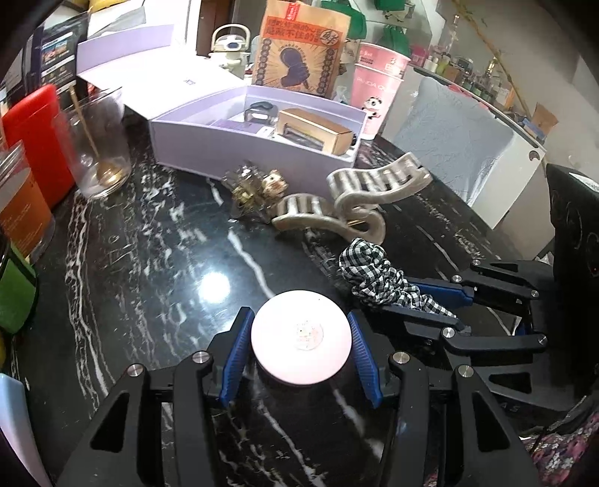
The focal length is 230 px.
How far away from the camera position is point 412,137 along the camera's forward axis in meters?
0.738

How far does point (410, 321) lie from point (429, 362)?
4.7 centimetres

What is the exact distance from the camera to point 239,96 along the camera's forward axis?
32.0 centimetres

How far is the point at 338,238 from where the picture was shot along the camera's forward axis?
0.194 meters

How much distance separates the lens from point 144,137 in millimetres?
268

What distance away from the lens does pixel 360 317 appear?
107 millimetres

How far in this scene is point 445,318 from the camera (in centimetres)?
10.5

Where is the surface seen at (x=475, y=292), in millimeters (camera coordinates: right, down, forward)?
(118, 26, 119)

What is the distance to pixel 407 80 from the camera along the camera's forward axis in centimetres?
120.3

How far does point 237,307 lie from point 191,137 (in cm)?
17.0

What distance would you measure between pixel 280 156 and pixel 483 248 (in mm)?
280

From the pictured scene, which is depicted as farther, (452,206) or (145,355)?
(452,206)

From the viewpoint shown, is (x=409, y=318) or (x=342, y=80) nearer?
(x=409, y=318)

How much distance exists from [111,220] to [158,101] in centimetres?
15.9

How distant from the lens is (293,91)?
0.314 metres

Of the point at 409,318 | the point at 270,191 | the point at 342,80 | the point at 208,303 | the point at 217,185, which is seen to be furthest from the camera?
the point at 342,80

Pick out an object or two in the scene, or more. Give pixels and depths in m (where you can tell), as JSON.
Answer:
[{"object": "black marble counter", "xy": [142, 269], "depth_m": 0.141}, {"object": "printed paper bag", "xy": [299, 48]}]

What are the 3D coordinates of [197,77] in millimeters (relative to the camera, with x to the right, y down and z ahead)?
(-159, -275, 254)
